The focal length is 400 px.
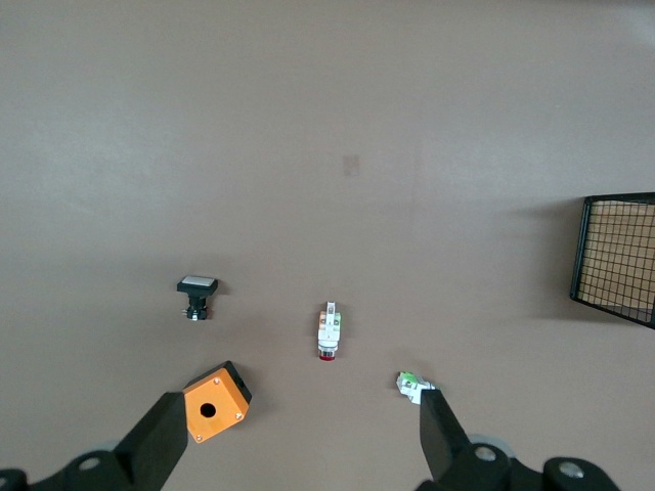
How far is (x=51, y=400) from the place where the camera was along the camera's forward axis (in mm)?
603

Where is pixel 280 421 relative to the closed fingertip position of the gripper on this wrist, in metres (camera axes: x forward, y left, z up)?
(0.447, 0.067, -0.204)

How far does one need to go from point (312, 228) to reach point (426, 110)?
23.3cm

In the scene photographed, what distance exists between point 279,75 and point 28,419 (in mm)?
644

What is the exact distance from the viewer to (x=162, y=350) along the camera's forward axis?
59.7cm

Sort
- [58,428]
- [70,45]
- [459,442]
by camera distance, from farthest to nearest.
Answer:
1. [58,428]
2. [70,45]
3. [459,442]

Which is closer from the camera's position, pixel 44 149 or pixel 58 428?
pixel 44 149

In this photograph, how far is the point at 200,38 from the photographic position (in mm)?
548

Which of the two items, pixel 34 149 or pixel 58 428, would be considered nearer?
pixel 34 149

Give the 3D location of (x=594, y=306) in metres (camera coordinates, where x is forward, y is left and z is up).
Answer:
(0.551, -0.369, -0.079)

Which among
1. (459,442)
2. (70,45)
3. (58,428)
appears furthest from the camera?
(58,428)

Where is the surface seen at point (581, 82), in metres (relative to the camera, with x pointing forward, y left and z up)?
(0.561, -0.358, 0.239)

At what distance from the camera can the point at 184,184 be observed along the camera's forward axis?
1.871 ft

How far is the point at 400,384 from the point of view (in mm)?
583

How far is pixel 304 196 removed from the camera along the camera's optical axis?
0.57 metres

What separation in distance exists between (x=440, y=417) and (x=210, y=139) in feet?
1.73

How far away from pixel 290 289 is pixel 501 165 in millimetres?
359

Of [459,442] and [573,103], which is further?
[573,103]

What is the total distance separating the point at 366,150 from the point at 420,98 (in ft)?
0.34

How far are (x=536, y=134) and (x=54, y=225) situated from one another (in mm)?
713

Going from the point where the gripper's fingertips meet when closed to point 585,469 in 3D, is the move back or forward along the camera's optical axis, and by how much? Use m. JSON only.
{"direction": "back", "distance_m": 0.070}

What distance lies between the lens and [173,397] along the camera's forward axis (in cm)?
14.3

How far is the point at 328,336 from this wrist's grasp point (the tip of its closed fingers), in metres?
0.40

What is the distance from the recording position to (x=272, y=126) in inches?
22.14

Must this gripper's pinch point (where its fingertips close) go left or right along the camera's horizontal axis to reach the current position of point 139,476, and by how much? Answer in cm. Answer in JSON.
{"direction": "left", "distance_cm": 4.5}

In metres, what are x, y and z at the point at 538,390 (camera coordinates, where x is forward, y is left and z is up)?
(0.610, -0.323, -0.218)

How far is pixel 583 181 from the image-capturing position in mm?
576
